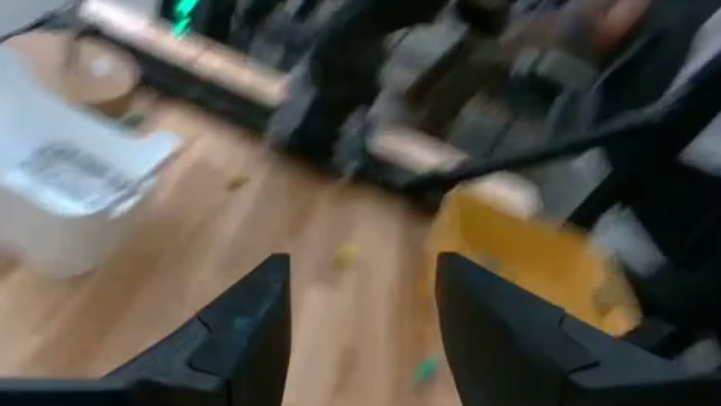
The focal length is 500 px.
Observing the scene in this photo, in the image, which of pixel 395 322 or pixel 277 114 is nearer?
pixel 395 322

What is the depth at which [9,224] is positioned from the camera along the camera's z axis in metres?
0.342

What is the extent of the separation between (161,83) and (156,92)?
0.044 feet

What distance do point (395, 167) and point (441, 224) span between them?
0.164 meters

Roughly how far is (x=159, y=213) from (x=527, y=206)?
1.816 ft

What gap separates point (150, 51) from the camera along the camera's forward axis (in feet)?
2.140

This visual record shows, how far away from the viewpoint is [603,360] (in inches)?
2.50

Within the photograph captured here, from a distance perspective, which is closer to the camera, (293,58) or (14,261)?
(14,261)

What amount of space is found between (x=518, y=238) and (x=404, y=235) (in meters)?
0.133

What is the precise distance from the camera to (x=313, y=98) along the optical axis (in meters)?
0.605

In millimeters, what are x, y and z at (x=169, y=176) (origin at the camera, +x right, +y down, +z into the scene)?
(-202, -27, 508)

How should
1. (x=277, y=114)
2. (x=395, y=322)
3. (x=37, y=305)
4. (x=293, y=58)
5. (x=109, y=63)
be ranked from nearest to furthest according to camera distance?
(x=37, y=305) < (x=395, y=322) < (x=109, y=63) < (x=277, y=114) < (x=293, y=58)

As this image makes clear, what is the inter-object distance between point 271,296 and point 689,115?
0.605 meters

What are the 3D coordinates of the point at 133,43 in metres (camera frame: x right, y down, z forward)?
(-0.309, -0.217, 0.647)

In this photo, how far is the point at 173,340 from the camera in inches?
2.55

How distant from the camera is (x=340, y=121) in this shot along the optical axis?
613 mm

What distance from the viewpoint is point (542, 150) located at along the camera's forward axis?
0.599 meters

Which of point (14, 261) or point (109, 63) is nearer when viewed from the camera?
point (14, 261)

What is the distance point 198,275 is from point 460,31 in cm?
29.7

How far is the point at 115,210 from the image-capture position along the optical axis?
364 millimetres

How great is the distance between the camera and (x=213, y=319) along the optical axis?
7.2 centimetres

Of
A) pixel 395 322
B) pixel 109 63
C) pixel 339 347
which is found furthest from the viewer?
pixel 109 63

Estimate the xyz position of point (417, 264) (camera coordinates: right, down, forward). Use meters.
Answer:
(0.063, 0.070, 0.574)
